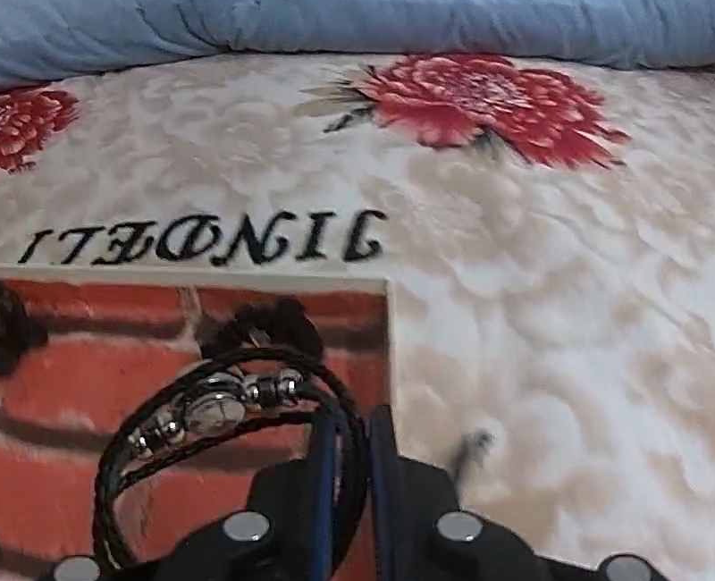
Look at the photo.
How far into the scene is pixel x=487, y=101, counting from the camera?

52 cm

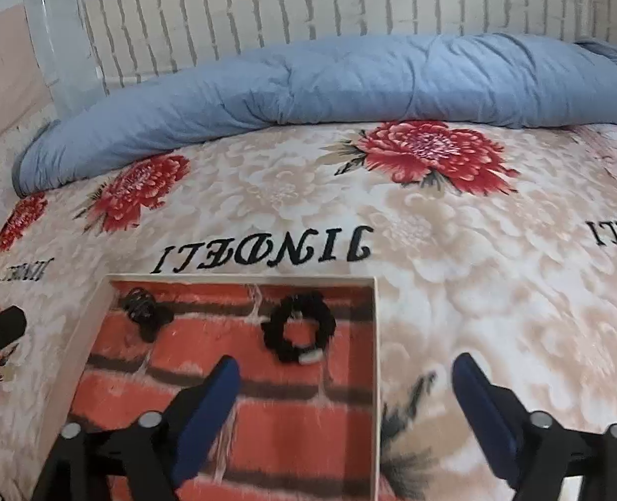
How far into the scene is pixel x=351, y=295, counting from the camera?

29 cm

